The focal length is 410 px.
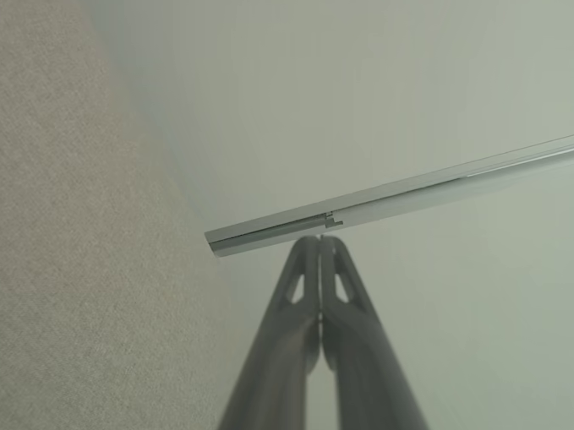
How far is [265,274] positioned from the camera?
2.865 ft

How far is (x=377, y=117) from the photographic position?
2.276 ft

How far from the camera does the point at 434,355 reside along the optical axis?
3.254 feet

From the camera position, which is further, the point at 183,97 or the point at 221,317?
the point at 183,97

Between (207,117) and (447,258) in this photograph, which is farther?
(447,258)

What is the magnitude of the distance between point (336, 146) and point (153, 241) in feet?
1.469

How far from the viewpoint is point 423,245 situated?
0.831 meters

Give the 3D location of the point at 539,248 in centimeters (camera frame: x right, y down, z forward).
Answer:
(53.9, 7.2, 83.0)

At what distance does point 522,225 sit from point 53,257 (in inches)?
32.77

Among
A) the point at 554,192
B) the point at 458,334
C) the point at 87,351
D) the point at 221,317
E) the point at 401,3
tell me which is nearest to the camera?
the point at 87,351

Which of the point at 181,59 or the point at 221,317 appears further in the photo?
the point at 181,59

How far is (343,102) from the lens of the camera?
2.231ft

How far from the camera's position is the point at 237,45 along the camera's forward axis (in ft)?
2.082

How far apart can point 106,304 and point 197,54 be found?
0.483 meters

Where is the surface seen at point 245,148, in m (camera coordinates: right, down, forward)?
(-0.069, -0.116, 0.723)

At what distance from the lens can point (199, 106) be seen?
2.243ft

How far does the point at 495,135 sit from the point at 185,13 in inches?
21.60

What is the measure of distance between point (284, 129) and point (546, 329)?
80.9cm

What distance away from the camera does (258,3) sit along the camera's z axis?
1.983 feet

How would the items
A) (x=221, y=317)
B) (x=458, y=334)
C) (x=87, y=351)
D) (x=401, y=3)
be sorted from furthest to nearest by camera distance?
(x=458, y=334) > (x=401, y=3) > (x=221, y=317) > (x=87, y=351)

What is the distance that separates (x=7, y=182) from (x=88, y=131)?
93 millimetres

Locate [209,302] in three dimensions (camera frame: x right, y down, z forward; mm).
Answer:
(-75, 87, 415)

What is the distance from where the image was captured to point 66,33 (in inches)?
12.18
